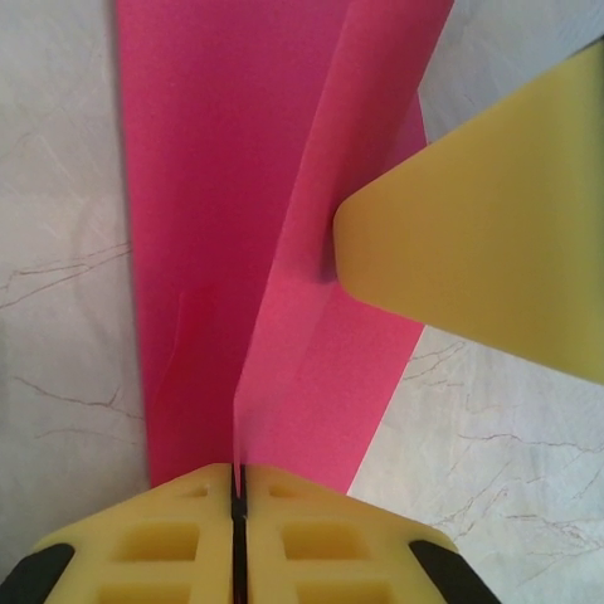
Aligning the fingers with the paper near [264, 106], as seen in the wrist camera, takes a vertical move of 0.064 m up.
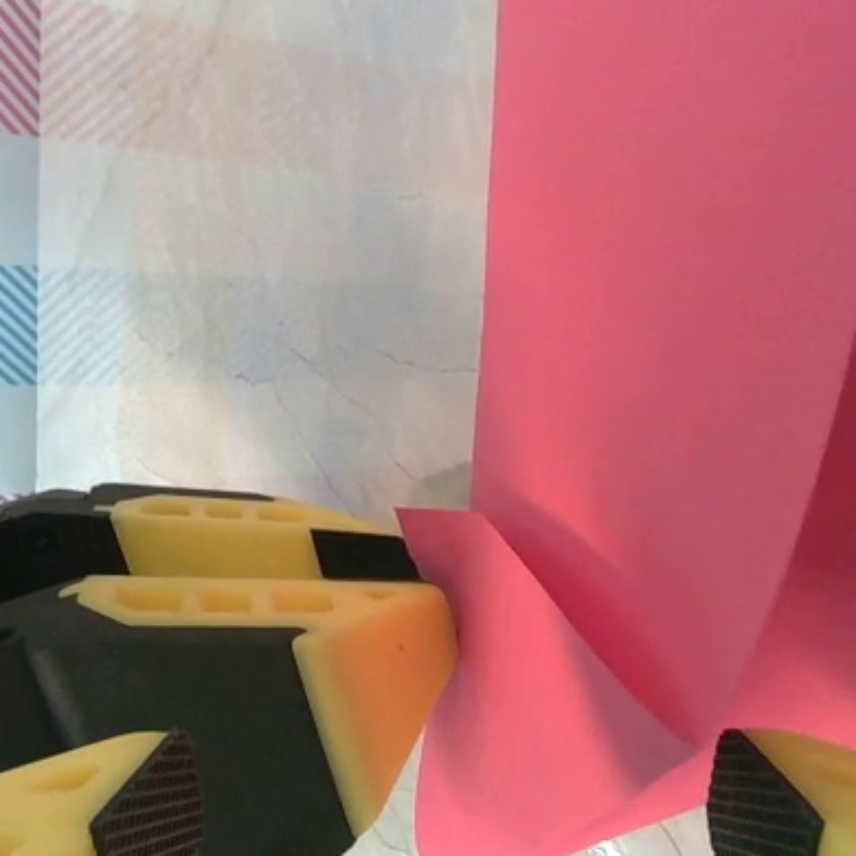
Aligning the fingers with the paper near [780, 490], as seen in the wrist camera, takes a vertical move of 0.021 m up.
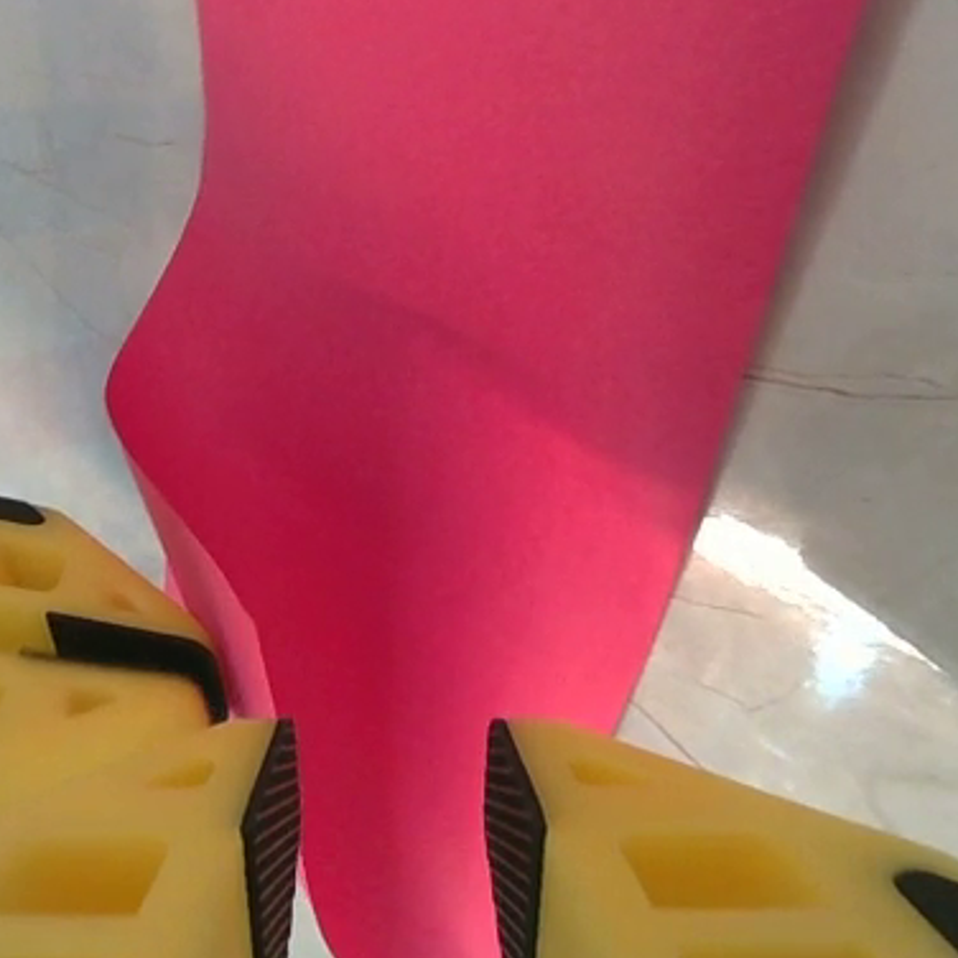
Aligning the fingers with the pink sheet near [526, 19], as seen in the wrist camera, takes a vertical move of 0.060 m up.
